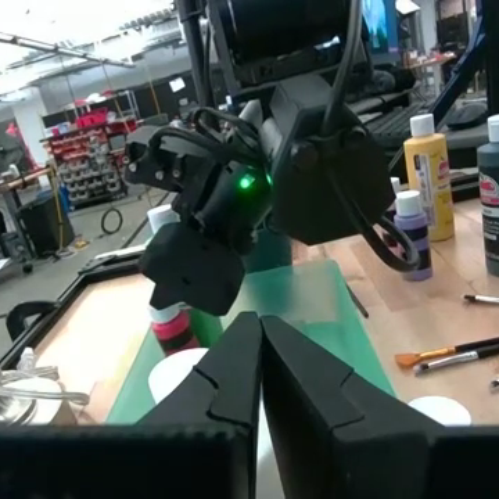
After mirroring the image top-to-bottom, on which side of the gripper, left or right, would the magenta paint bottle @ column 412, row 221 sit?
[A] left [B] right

B

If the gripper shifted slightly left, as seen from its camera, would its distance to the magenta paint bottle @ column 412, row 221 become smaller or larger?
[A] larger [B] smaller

A

